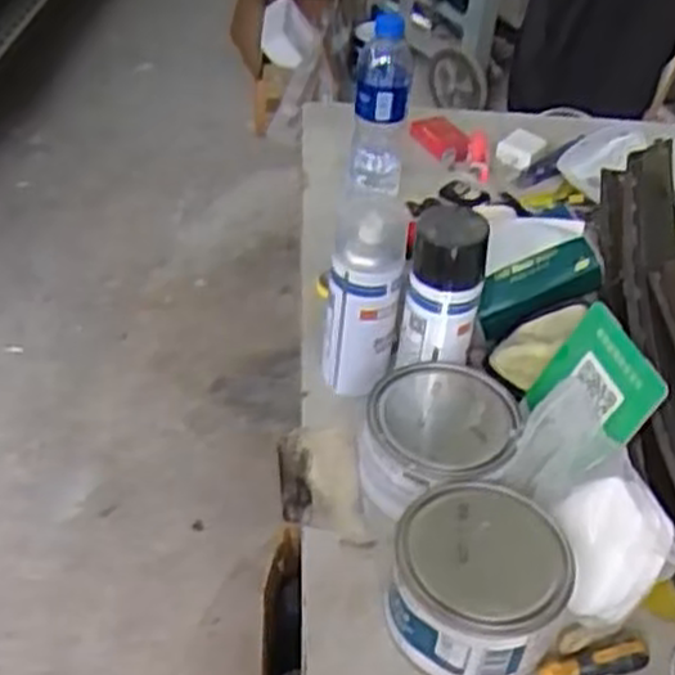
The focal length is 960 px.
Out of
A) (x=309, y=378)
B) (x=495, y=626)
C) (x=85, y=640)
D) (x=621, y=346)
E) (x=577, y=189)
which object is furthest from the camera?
(x=85, y=640)

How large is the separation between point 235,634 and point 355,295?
2.755 ft

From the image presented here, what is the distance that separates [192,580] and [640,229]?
36.85 inches

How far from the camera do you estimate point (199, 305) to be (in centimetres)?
198.6

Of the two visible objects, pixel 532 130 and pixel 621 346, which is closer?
pixel 621 346

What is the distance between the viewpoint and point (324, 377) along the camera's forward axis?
2.979 feet

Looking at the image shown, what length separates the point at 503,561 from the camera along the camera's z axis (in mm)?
703

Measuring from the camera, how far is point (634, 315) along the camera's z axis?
2.923 feet

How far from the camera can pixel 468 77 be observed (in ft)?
8.55

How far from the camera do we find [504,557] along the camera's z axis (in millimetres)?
705

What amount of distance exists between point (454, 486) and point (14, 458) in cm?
119.8

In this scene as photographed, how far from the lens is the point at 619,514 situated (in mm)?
724

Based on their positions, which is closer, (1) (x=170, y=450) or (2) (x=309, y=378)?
(2) (x=309, y=378)

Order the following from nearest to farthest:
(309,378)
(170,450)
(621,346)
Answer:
1. (621,346)
2. (309,378)
3. (170,450)

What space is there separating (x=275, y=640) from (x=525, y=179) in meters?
0.70

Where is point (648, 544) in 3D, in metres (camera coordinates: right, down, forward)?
(0.231, 0.153, 0.712)

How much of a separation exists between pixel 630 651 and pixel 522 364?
10.84 inches

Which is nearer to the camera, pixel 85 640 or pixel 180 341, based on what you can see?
pixel 85 640

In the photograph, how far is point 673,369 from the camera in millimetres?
850

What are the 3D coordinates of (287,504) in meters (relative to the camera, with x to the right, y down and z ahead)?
(-0.043, 0.142, 0.828)

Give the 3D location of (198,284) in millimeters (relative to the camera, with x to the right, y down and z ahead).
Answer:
(-293, -112, 2027)

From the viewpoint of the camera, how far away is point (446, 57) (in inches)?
103.97

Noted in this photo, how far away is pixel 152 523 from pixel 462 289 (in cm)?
98.9
